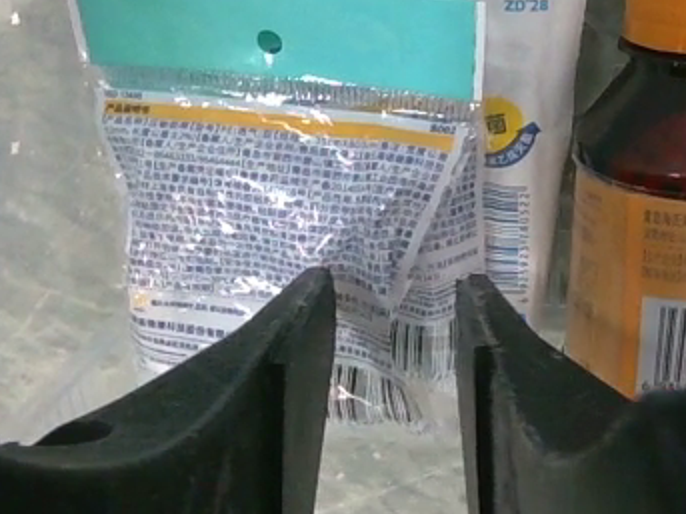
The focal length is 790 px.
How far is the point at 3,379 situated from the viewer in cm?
26.9

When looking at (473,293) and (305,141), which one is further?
(305,141)

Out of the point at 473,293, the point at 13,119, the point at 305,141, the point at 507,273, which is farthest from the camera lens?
the point at 13,119

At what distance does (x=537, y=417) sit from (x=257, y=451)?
0.031m

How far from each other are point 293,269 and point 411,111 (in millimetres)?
40

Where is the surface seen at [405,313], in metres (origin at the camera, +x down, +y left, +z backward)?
(0.012, -0.013, -0.166)

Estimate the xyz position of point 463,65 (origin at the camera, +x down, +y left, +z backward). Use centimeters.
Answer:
(-3.4, -2.1, -13.7)

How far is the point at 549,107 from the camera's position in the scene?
15.8cm

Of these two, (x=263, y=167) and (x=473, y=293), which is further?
(x=263, y=167)

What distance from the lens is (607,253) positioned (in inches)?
5.91

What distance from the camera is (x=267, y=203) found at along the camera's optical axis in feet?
0.515

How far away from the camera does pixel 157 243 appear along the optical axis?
0.164 meters

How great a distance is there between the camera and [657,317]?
0.147 metres

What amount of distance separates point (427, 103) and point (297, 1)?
1.17 inches

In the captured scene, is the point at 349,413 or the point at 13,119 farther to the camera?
the point at 13,119

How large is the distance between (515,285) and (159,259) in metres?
0.078

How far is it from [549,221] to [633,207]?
0.100ft

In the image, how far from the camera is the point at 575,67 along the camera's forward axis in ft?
0.515

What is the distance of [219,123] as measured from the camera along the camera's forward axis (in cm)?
15.6

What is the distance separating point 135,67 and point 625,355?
112 mm

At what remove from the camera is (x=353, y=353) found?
16.1 cm

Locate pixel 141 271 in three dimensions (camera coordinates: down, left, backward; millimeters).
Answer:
(3, 41, -168)

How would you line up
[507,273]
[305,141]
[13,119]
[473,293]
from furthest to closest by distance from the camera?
[13,119] → [507,273] → [305,141] → [473,293]
